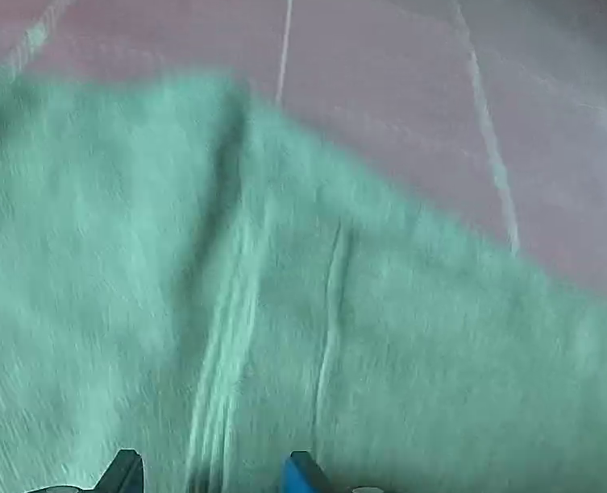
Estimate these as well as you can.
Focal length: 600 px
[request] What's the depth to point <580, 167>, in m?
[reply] Approximately 0.44 m.
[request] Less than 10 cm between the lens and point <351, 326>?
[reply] No
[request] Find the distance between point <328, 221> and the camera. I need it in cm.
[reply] Estimated at 29 cm.
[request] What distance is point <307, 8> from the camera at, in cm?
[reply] Close to 45 cm.
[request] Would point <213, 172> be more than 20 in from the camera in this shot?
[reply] No
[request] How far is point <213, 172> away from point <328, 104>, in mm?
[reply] Roughly 124 mm.
